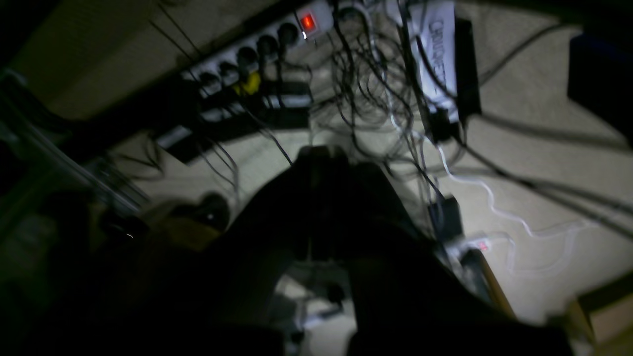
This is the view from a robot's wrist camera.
Input: Tell me the distance from the viewpoint to pixel [506, 48].
Output: Pixel [506, 48] sits about 0.220 metres away.
Input: Could you work out the distance between pixel [504, 114] and pixel [559, 182]?
Output: 0.122 metres
Input: I want to know how far pixel [504, 114] is from the camera.
Output: Estimated at 0.256 metres.
Input: For this image, is pixel [535, 40] less than 0.12 metres away from the camera?
Output: No.
Input: Tell me how far it is between pixel [535, 40] and pixel [506, 48].
Output: Roughly 0.023 metres.
